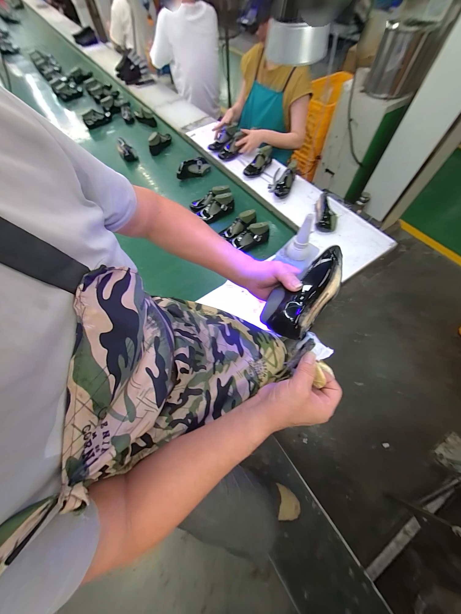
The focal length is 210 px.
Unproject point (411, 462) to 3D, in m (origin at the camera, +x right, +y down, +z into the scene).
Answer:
(0.980, 0.840, 1.136)

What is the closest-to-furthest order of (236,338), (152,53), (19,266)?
1. (19,266)
2. (236,338)
3. (152,53)

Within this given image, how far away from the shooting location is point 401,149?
4.488 ft

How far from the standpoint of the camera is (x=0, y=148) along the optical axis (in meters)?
0.157

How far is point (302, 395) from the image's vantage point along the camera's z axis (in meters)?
0.277

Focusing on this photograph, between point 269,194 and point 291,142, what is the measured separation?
17.52 inches

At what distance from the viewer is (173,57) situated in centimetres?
147.3

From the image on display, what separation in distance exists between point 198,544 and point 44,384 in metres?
1.366

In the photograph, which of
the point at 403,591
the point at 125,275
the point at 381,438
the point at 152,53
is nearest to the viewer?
the point at 125,275

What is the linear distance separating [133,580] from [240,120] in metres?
2.418

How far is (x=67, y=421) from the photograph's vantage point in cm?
17.8

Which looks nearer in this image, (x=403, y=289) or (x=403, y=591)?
(x=403, y=591)

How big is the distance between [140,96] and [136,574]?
10.158 ft

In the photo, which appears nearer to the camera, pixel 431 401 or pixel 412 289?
pixel 431 401

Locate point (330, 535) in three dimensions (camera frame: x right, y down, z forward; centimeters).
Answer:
(36.3, 83.2, 76.4)

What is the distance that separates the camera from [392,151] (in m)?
1.402

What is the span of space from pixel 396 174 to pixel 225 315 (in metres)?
1.691

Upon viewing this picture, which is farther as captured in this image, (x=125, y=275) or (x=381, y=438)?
(x=381, y=438)

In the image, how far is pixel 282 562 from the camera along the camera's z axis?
0.762 m

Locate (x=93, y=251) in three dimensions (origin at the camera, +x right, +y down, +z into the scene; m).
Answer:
(-0.136, -0.055, 0.208)

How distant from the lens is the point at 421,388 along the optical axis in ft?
4.276

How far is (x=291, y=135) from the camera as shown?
3.806 feet

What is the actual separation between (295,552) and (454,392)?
1291mm
